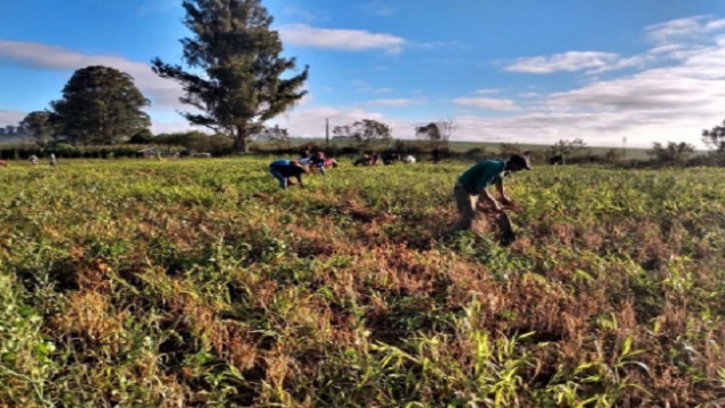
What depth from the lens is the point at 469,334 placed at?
3.03m

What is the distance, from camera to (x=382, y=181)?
11.1 m

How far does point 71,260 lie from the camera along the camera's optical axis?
14.1 ft

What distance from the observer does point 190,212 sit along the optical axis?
7027 mm

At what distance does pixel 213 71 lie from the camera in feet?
105

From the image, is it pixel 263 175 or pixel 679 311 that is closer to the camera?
pixel 679 311

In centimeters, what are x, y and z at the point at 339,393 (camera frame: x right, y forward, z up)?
(-13, 265, -105)

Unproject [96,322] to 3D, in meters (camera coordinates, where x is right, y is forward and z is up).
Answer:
(-1.77, 3.19, -0.79)

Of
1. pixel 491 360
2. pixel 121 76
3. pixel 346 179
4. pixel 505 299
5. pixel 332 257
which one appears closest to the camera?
pixel 491 360

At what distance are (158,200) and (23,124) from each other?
68049 mm

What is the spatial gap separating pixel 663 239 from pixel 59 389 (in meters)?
6.10

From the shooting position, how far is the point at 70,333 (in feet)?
10.4

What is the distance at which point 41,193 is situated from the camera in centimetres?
824

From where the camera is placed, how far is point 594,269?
446 centimetres

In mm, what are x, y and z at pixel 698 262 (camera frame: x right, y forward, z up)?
(3355, 4777, -583)

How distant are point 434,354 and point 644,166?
2403cm

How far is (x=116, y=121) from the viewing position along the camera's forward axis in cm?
4453

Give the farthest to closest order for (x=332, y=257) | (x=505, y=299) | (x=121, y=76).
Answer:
(x=121, y=76) > (x=332, y=257) > (x=505, y=299)

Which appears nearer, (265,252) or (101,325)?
(101,325)

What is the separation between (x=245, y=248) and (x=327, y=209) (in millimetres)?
2805

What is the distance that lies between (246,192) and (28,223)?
4.02 m

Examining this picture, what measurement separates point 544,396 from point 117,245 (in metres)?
3.83

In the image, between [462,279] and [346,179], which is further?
[346,179]
